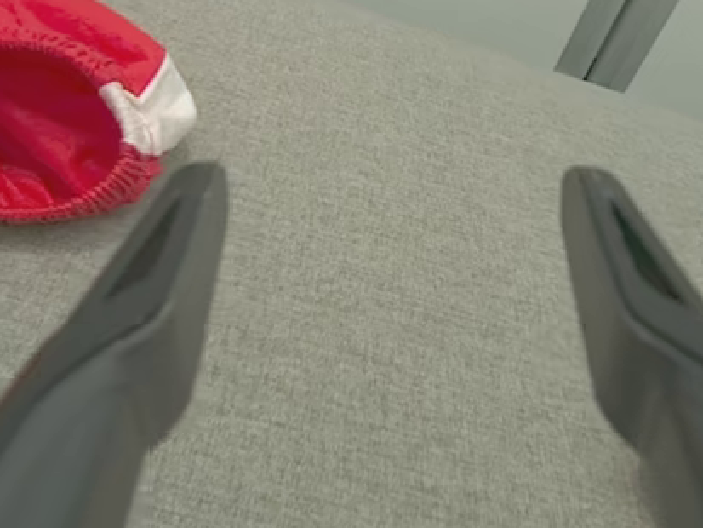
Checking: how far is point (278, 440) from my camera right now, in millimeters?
222 millimeters.
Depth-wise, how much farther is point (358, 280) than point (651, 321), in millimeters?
188 millimeters.
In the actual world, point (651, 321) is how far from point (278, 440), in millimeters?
153 millimeters.
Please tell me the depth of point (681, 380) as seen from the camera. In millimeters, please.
78 millimeters.
